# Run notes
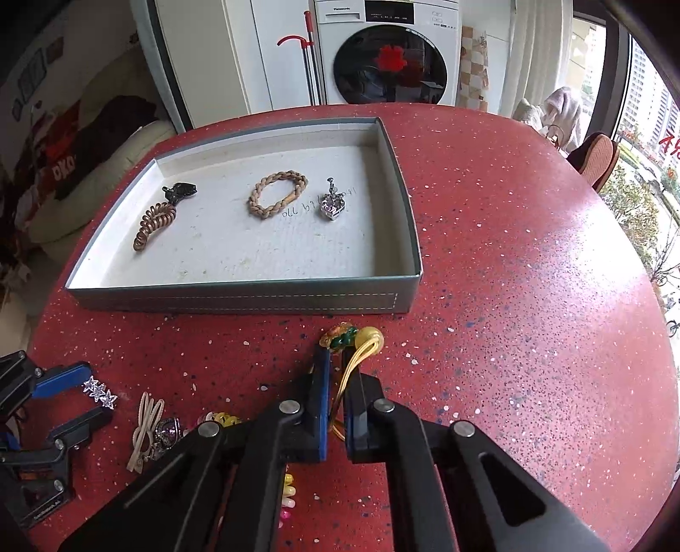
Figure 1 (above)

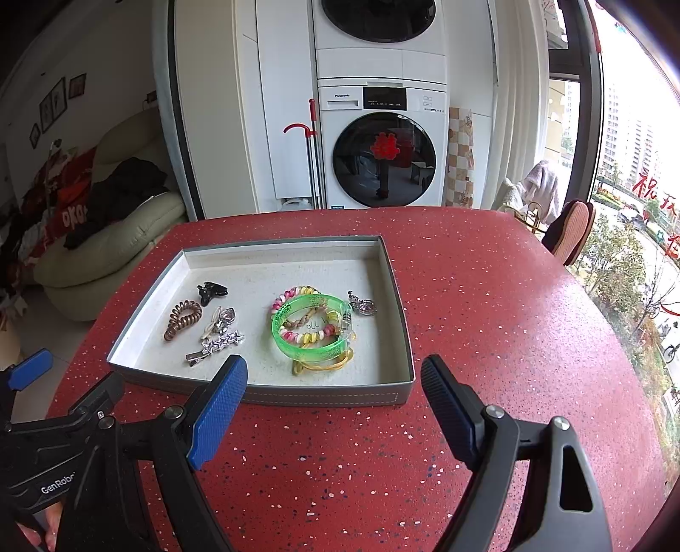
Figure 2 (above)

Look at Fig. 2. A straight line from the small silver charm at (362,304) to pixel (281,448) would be 16.1 cm long.
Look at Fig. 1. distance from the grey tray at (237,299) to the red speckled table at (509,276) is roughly 17.8 cm
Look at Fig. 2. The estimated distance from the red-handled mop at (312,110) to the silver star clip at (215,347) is 95.2 cm.
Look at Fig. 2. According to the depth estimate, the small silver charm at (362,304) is 27.0 cm from the camera.
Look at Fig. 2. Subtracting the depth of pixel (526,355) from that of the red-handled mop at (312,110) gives 61.9 cm.
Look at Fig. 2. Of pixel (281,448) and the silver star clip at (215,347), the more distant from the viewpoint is the silver star clip at (215,347).
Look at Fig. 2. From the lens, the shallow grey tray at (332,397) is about 18.0 cm away.
